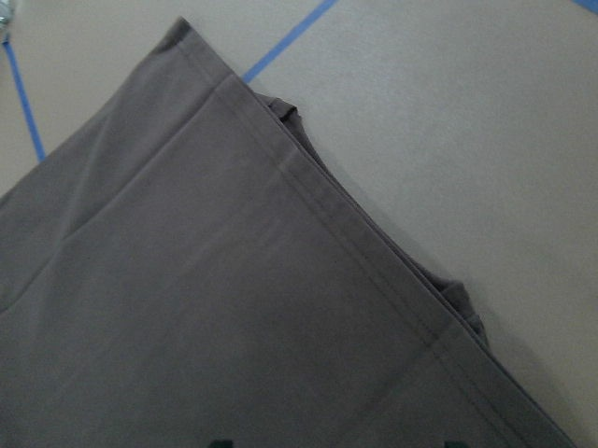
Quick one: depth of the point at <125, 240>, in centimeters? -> roughly 35.1 centimeters
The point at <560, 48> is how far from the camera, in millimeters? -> roughly 246 millimeters
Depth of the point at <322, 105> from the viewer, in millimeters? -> roughly 307 millimeters
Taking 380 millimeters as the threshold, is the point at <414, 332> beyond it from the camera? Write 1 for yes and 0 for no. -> 0
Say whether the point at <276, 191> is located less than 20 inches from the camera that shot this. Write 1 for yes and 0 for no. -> 1
